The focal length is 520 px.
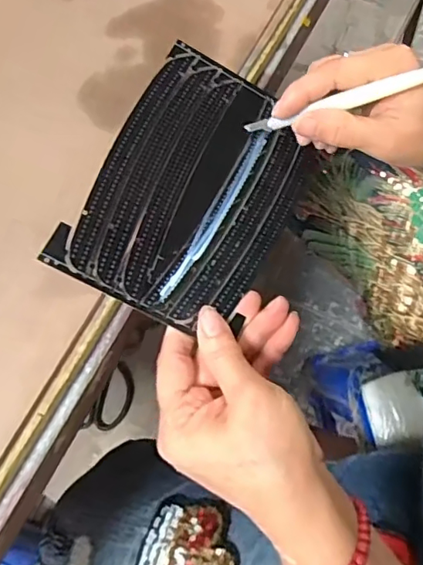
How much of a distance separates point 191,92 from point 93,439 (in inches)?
23.99

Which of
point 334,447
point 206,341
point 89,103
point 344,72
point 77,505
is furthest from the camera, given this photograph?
point 334,447

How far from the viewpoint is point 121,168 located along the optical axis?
30.8 centimetres

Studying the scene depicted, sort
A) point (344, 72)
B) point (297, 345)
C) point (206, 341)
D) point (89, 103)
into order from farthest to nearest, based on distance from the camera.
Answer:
point (297, 345) → point (89, 103) → point (206, 341) → point (344, 72)

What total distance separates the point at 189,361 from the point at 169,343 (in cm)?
1.5

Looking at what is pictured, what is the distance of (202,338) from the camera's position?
12.07 inches

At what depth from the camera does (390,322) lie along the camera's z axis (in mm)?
526

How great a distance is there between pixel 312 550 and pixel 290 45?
301mm

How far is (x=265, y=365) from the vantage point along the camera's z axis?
12.87 inches

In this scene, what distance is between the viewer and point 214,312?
311 mm

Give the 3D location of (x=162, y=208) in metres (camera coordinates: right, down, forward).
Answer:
(-0.028, -0.046, 0.312)

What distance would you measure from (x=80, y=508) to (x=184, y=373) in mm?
262

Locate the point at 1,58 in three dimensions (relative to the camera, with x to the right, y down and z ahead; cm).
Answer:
(-15.0, -16.0, 36.0)

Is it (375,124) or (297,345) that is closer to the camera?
(375,124)

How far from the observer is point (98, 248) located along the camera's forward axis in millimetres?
303

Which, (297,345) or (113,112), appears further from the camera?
(297,345)

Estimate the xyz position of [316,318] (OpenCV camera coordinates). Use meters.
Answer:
(0.210, 0.063, 1.041)

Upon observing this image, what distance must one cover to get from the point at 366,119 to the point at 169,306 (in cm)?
15.6

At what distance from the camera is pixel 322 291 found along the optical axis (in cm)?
104.5

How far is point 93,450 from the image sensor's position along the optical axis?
2.676 feet

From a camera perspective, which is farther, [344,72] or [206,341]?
[206,341]

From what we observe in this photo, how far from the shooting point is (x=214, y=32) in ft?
1.105

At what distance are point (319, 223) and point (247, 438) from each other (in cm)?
34.1
